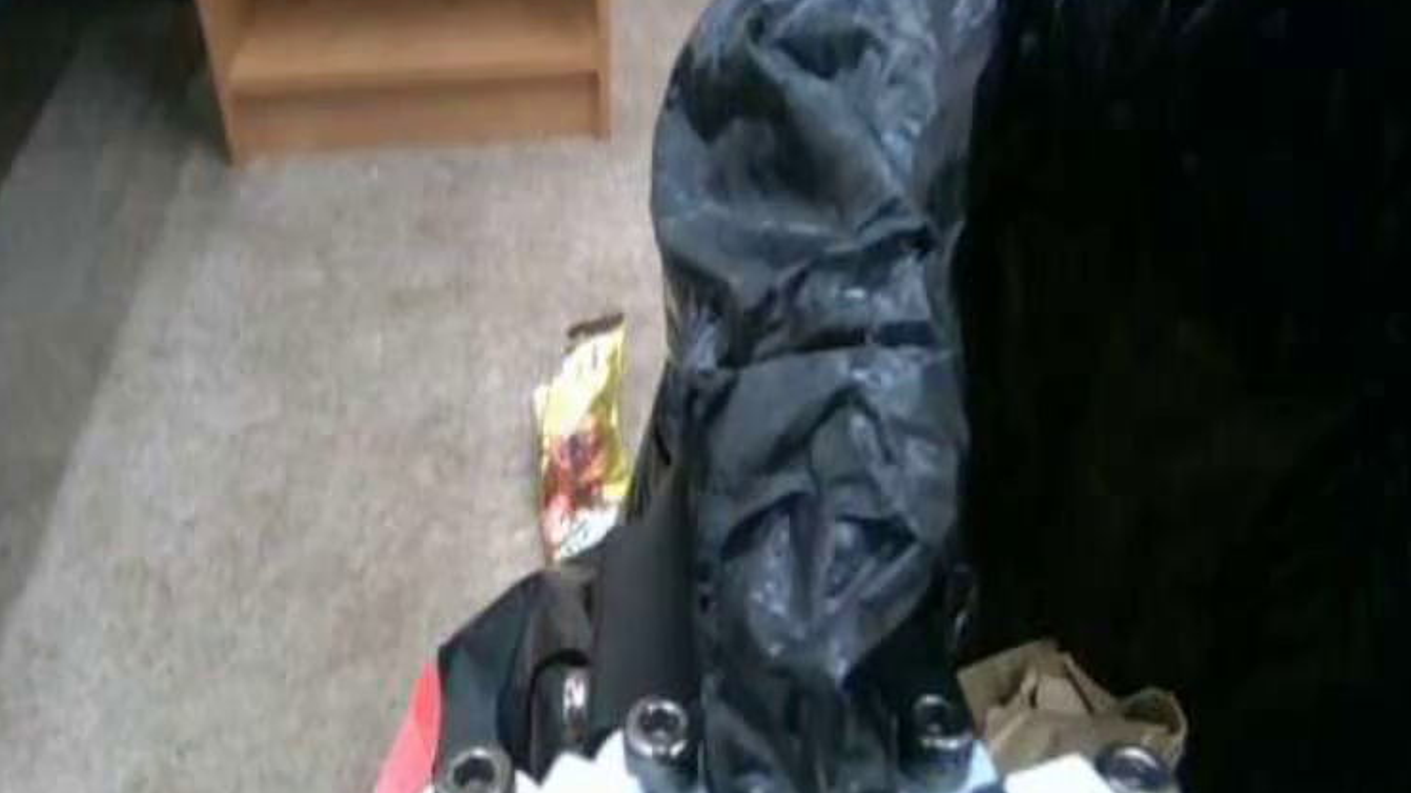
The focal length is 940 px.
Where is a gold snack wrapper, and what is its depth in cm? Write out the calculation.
Position in the image: (586, 469)
Endpoints: (540, 440), (620, 436)
Span in the image = sqrt((620 - 540)**2 + (440 - 436)**2) = 80 px
True span ~ 6.0 cm
Distance from the camera = focal length * true span / span in the image = 940 * 6.0 / 80 = 70.5 cm
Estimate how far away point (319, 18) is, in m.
0.960
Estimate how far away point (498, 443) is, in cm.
70.9
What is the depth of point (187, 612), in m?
0.609
